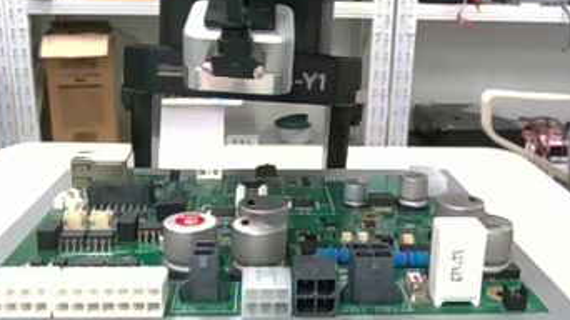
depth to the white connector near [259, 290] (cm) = 18.9
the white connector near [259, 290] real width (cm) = 1.4
